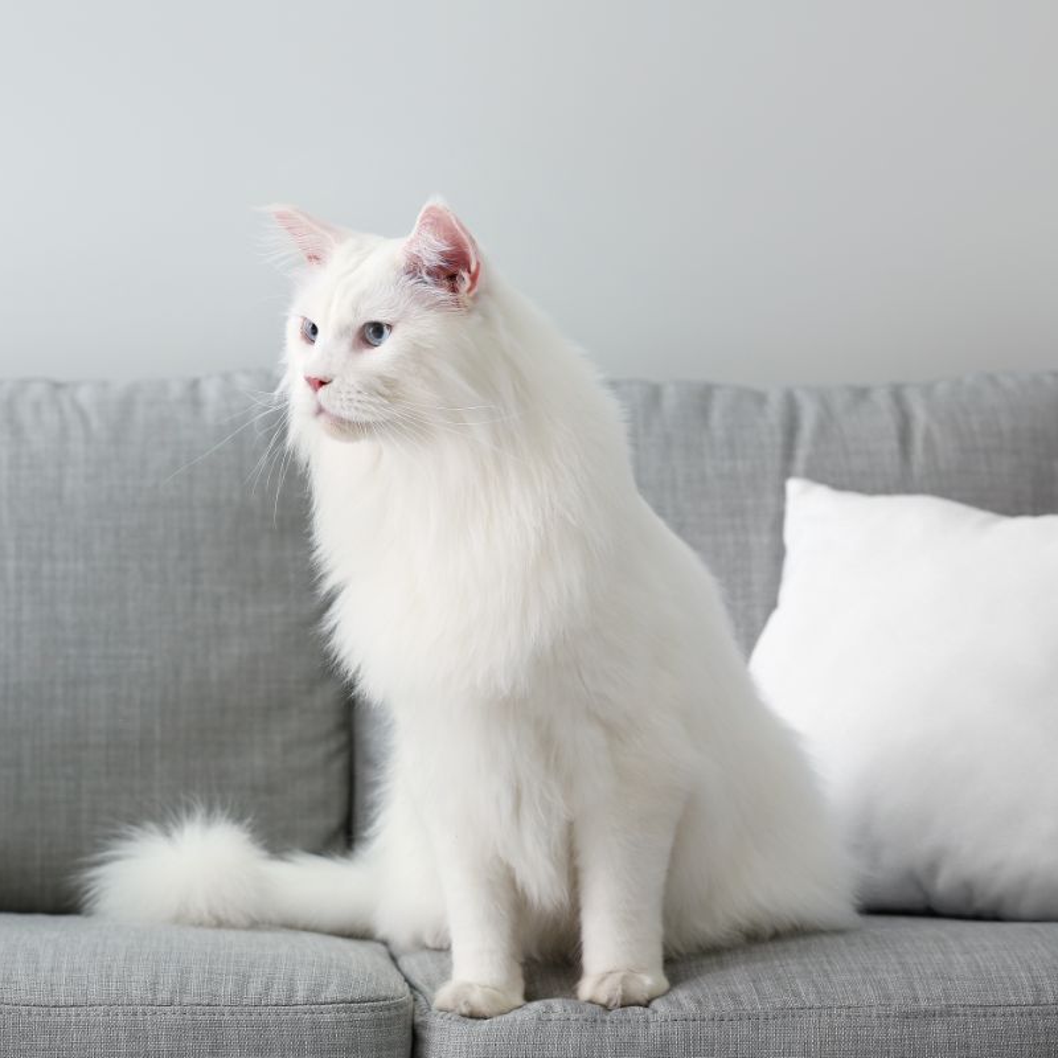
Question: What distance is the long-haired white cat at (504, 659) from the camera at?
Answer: about 162 centimeters

